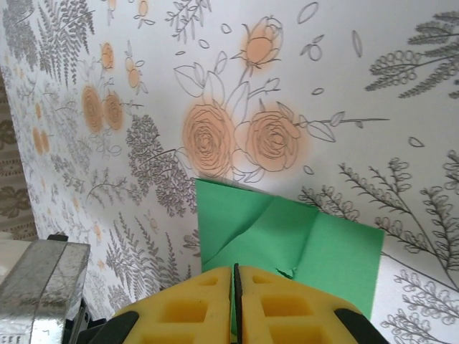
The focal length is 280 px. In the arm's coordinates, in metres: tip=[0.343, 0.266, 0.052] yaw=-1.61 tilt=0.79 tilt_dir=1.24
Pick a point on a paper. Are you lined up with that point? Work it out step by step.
Paper: pixel (276, 234)
Going straight down, the gripper lands at: (293, 241)
Gap right in the picture: about -0.008 m
Gap up in the picture: about 0.001 m
Picture right, in the arm's axes = (cos(yaw), sin(yaw)) = (cos(-1.61), sin(-1.61)) = (-0.039, -0.999)
Picture up, in the arm's axes = (-sin(yaw), cos(yaw)) = (0.999, -0.039)
Move = gap right * picture right + gap up * picture up = -0.008 * (-0.039, -0.999) + 0.001 * (0.999, -0.039) = (0.001, 0.008) m
Target = tip + move = (0.343, 0.266) + (0.001, 0.008) = (0.344, 0.274) m
Distance to move = sqrt(0.001^2 + 0.008^2) = 0.008 m
Lined up (within 0.02 m)? 0.008 < 0.02, so yes
